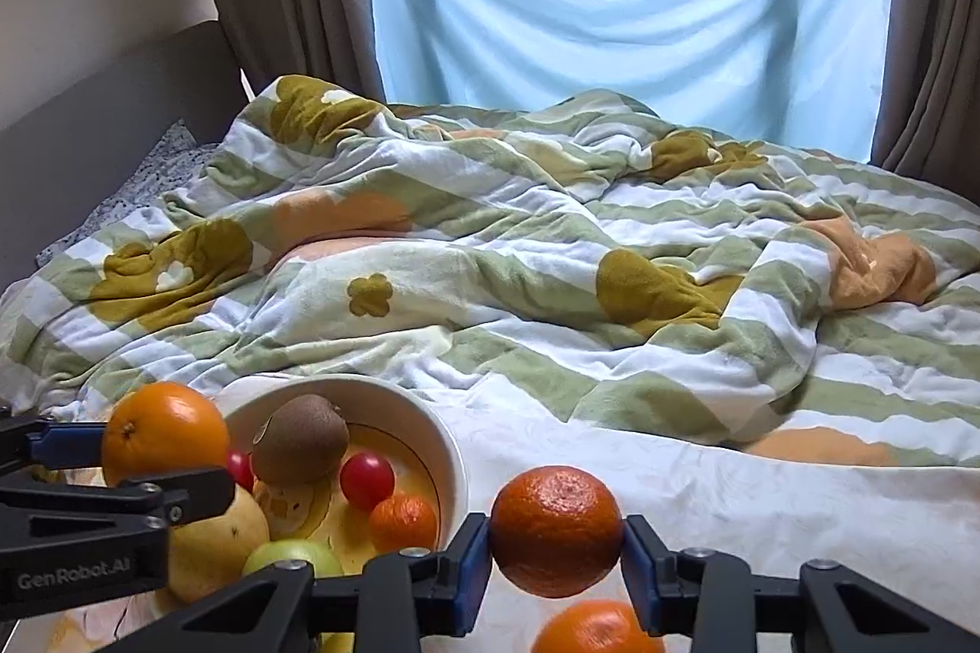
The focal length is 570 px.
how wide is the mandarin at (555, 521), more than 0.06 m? No
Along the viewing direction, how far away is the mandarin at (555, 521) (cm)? 12.6 cm or so.
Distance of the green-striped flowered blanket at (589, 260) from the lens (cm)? It's about 67.3 cm away.
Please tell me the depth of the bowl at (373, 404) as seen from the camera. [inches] About 12.8 in.
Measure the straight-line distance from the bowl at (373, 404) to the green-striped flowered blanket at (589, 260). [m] Somewhere around 0.414 m.
